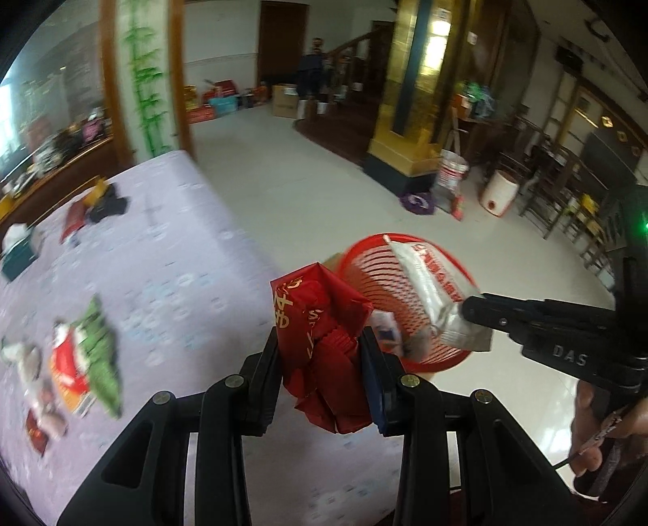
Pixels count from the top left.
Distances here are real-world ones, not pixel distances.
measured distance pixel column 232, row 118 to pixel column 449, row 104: 3.0 m
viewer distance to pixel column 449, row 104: 1.4 m
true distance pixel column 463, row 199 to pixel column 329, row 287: 2.4 m
